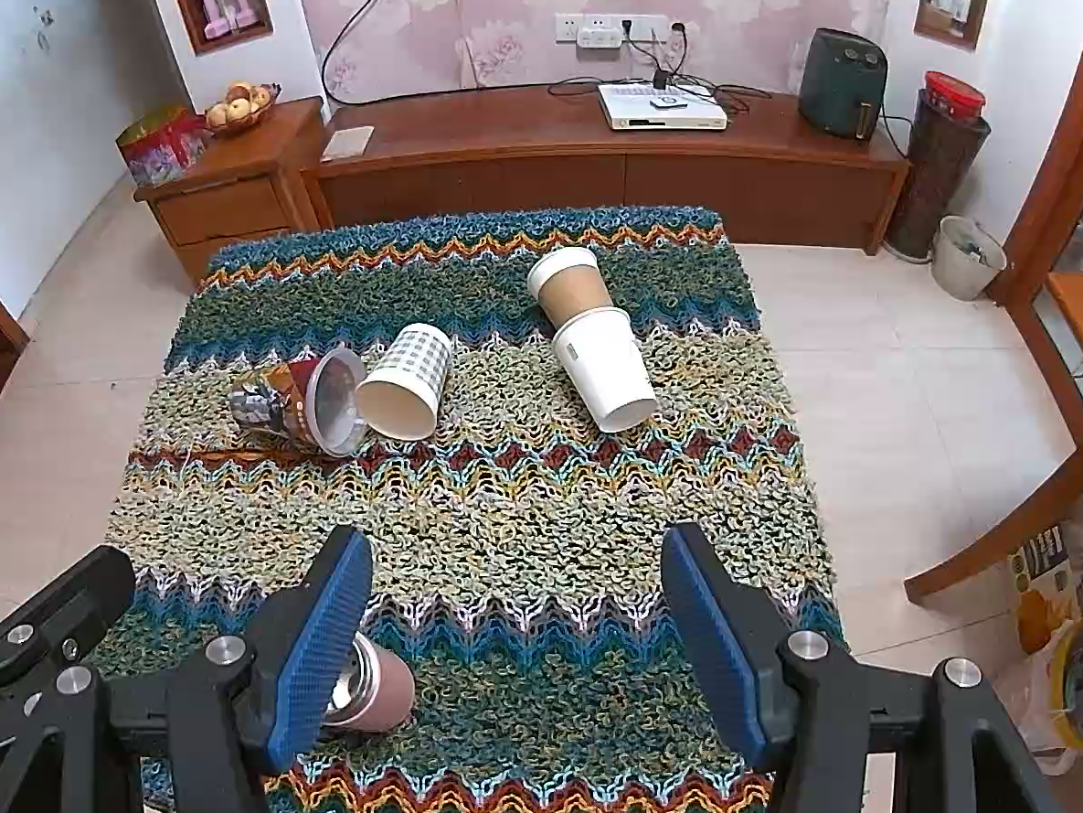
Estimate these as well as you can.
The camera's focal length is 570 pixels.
Cutting the photo along a vertical line between the printed cup at column 400, row 391 and the white cup at column 593, row 347, which half, left or right, would the printed cup at column 400, row 391 end up in?

left

Which has fewer pixel columns between it and the image's right edge: the printed cup at column 400, row 391 or the white cup at column 593, row 347?

the white cup

